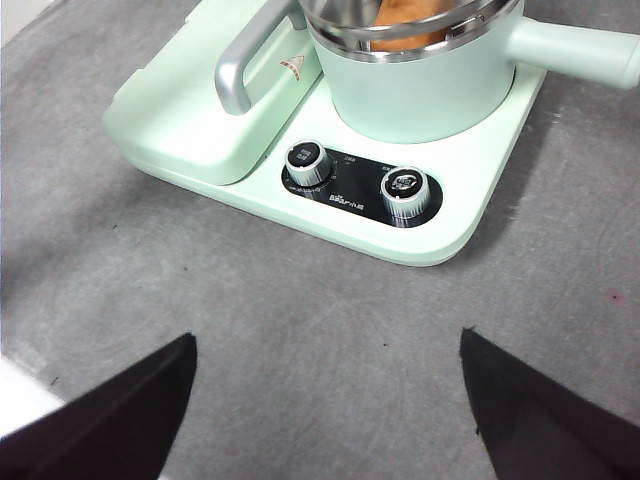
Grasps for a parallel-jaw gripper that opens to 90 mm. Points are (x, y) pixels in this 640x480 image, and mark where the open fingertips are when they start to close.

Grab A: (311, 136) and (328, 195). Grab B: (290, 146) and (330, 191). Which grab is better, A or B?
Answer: B

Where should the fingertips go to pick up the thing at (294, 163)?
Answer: [[288, 190], [328, 146]]

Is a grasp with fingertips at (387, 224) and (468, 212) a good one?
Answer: No

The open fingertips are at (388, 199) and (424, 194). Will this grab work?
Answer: No

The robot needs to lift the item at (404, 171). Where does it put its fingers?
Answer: [[368, 203], [445, 189]]

